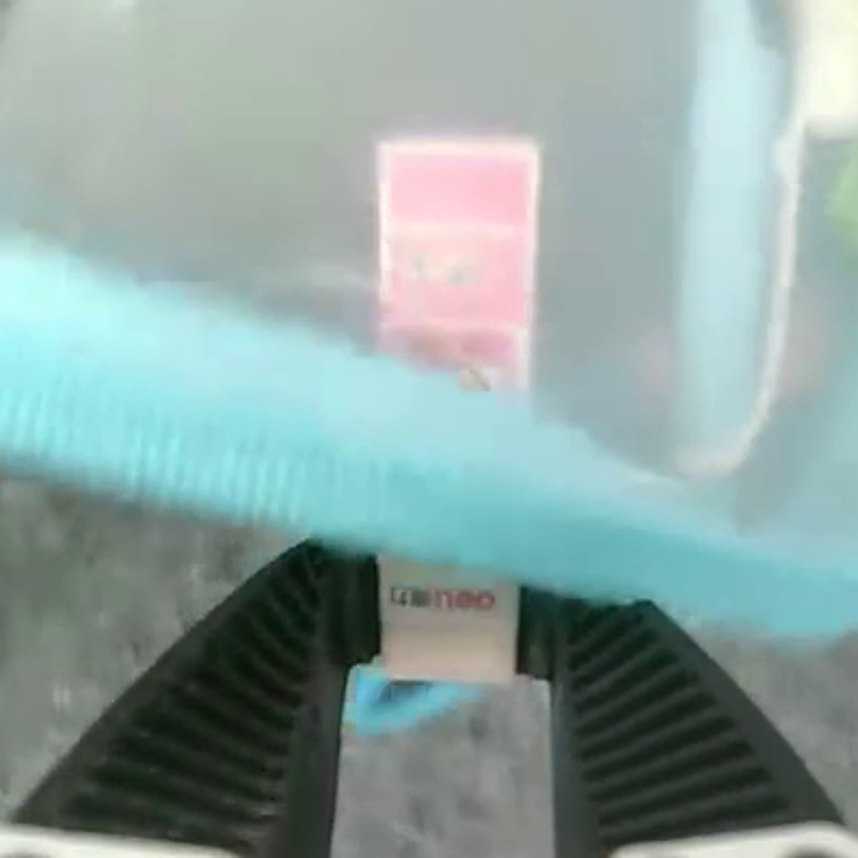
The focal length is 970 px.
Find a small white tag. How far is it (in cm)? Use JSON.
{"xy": [446, 606], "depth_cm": 12.1}
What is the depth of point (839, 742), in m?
0.199
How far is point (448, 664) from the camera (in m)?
0.124
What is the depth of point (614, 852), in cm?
8.3
